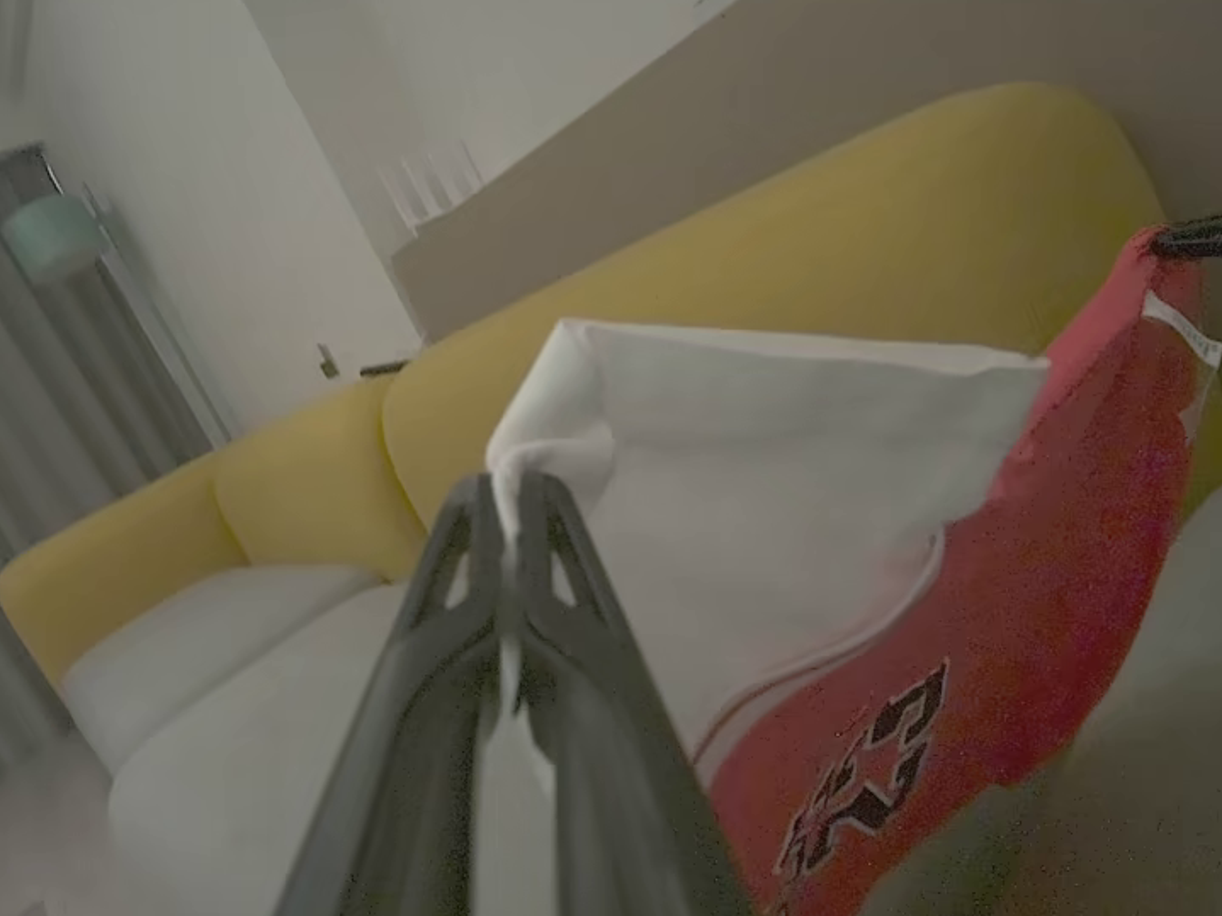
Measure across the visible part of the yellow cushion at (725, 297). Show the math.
True span ≈ 105.1 cm
Opposite edges: (393, 388), (1149, 182)
Span in pixels = √((1149 - 393)² + (388 - 182)²) = 784 px
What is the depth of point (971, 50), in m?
0.816
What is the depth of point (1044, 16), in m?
0.759
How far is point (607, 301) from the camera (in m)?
0.961
